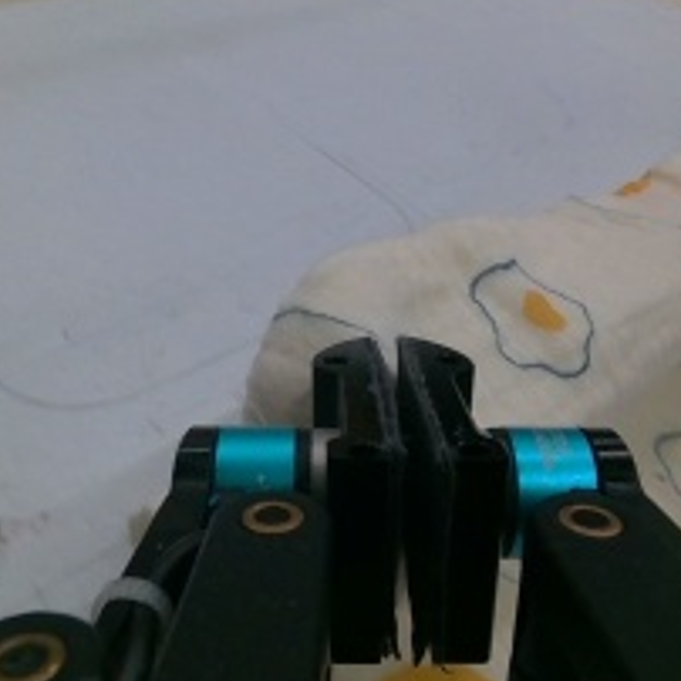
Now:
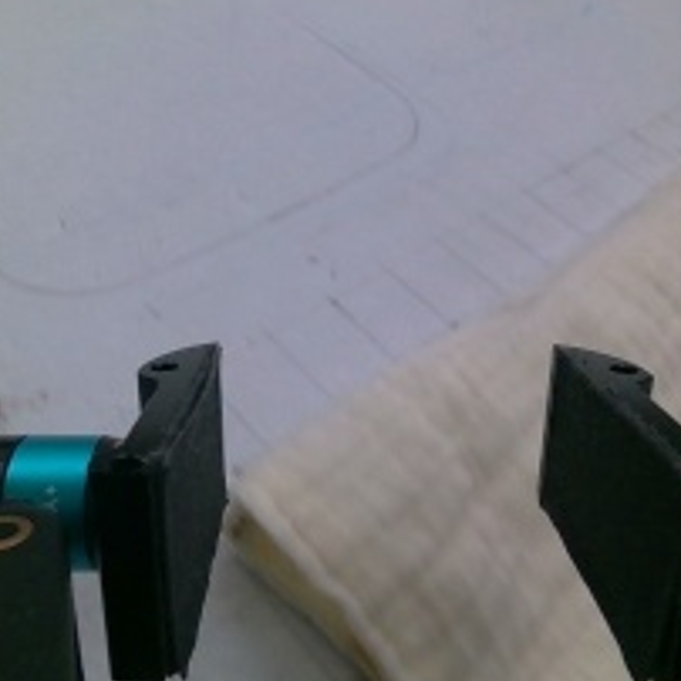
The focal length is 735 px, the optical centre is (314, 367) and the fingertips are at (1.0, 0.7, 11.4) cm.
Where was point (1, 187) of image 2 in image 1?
[5, 295]
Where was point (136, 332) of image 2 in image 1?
[138, 447]
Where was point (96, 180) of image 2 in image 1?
[98, 288]
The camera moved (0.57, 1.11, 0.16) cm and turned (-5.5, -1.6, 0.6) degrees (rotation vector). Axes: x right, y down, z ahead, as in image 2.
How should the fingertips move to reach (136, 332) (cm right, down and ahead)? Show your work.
In image 1: (138, 447)
Lens distortion: small
Corrected for the turn = (138, 447) rotated by (5.5, 1.6, -0.6) degrees = (161, 378)
Shift in y = 378 - 332 = 46 px
Pixels from centre = 378 - 367 = 11 px
Depth = (focal length · move down - pixels from centre · move ahead) / shift = (735 · 1.11 - 11 · 0.16) / 46 = (815.85 - 1.76) / 46 = 814.09 / 46 = 17.7 cm
Right of the camera = (x - centre x) · depth / focal length = (136 - 314) · 17.7 / 735 = -4.3 cm
Down from the camera = (y - centre y) · depth / focal length = (332 - 367) · 17.7 / 735 = -0.8 cm
Offset = (right, down, depth) - fingertips = (-4.3, -0.8, 17.7) - (1.0, 0.7, 11.4) = (-5.3, -1.5, 6.3) cm
Between the fingers? no
